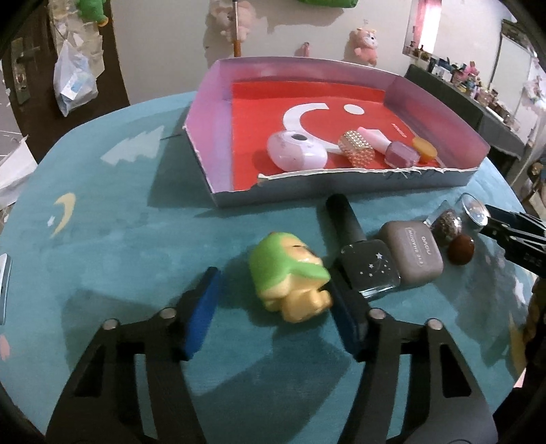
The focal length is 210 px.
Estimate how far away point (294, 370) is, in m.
0.091
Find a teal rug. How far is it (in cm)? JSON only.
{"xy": [102, 212], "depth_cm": 15.0}
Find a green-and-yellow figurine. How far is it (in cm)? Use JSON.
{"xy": [290, 277], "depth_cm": 9.2}
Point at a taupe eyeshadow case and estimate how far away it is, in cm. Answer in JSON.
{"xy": [411, 256], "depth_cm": 11.3}
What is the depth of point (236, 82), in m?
0.258
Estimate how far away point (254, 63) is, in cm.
24.1
